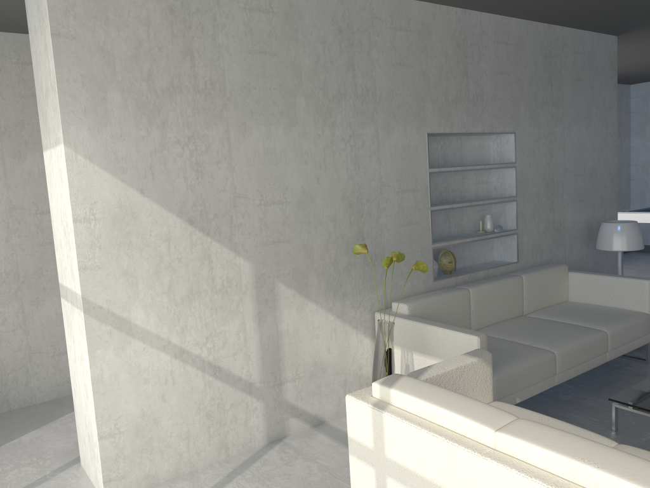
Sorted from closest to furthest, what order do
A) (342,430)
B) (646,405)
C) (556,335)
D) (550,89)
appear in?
(646,405)
(342,430)
(556,335)
(550,89)

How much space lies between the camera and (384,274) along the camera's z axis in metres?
3.53

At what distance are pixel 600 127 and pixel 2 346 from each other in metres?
4.98

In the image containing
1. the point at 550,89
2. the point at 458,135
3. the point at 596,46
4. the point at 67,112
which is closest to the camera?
the point at 67,112

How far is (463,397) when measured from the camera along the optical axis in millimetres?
1918

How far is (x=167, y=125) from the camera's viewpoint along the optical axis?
2.67 meters

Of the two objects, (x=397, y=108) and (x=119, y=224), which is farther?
(x=397, y=108)

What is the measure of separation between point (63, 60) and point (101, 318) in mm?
1132

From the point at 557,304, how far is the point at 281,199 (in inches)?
94.3

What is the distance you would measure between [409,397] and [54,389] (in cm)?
302

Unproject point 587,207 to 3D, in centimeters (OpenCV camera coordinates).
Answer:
(226, -31, 485)

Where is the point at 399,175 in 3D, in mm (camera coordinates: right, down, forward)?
(471, -435, 3558)

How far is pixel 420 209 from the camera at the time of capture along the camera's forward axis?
12.1 ft

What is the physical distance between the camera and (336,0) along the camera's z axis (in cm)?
320

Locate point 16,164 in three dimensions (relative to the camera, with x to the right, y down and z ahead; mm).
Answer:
(-2055, -531, 3753)

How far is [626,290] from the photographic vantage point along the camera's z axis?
398cm

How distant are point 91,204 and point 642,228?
8330 millimetres

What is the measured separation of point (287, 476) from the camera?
9.00 ft

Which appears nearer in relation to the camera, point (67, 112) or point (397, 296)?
point (67, 112)

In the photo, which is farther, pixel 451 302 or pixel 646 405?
pixel 451 302

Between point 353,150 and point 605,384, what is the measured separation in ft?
7.21

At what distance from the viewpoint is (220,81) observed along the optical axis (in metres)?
2.82

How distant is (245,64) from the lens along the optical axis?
2890mm
